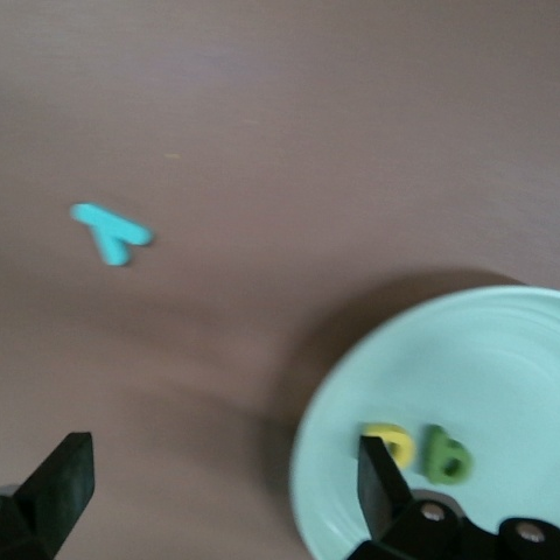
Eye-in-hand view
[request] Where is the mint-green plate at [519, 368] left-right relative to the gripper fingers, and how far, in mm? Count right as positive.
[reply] 149
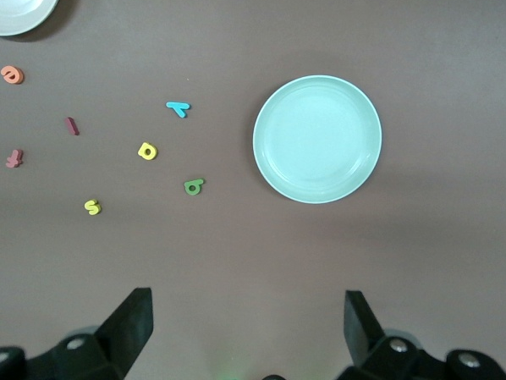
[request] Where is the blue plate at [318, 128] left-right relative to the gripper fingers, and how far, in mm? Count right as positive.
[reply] 87
